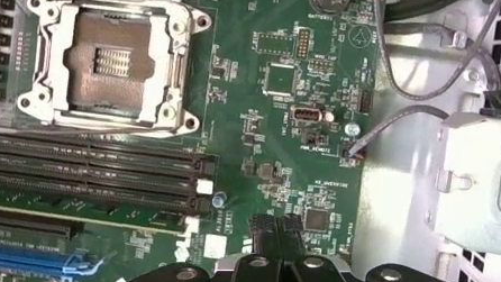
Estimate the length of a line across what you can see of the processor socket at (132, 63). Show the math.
Actual span ≈ 8.4 cm
Edge pixels: (36, 52), (185, 69)
Apparent span = √((185 - 36)² + (69 - 52)²) = 150 px
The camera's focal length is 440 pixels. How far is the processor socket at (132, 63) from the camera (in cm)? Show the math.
Distance from the camera = focal length · actual span / apparent span = 440 · 8.4 / 150 = 24.6 cm
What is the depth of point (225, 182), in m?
0.246
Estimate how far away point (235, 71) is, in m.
0.243
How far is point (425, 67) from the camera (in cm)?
25.5
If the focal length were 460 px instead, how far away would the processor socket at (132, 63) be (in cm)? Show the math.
Distance from the camera = focal length · actual span / apparent span = 460 · 8.4 / 150 = 25.8 cm
